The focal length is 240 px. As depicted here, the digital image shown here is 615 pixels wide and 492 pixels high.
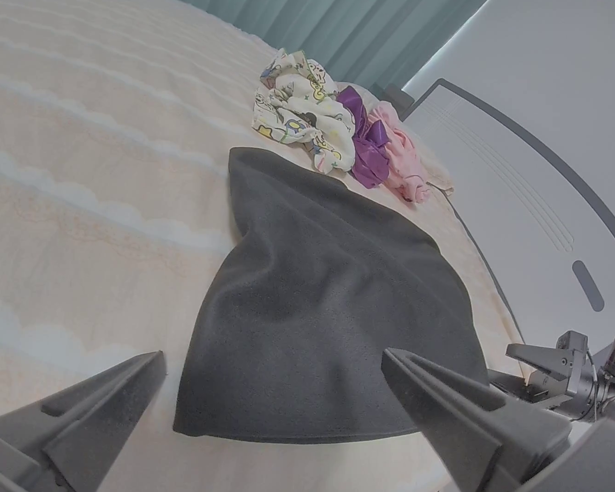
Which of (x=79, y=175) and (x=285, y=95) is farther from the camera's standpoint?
(x=285, y=95)

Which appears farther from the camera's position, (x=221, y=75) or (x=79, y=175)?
(x=221, y=75)

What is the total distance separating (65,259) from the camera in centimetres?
7.4

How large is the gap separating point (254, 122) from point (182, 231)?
0.19m

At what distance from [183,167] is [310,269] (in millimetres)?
118

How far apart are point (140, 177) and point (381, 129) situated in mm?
378

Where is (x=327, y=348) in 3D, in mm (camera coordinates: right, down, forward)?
(11, 52, 118)

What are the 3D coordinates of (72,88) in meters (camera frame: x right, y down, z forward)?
(-0.191, -0.133, 0.117)

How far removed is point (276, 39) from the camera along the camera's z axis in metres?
1.14

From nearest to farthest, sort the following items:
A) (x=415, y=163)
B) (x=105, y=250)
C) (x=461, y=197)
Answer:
(x=105, y=250) < (x=415, y=163) < (x=461, y=197)

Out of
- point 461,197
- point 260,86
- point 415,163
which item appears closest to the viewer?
point 260,86

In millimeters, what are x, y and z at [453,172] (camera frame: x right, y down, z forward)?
(635, -307, 940)

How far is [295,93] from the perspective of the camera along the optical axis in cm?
32.7

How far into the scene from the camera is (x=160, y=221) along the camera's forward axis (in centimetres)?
12.1

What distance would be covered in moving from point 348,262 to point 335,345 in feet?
0.17

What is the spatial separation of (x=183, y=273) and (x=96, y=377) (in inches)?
2.61

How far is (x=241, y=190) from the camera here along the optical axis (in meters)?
0.14

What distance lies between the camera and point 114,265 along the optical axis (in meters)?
0.09

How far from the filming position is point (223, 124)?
223 mm

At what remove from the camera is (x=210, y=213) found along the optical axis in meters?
0.15

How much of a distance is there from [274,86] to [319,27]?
1243mm

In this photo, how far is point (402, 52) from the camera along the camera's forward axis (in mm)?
1284

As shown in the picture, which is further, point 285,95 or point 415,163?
point 415,163
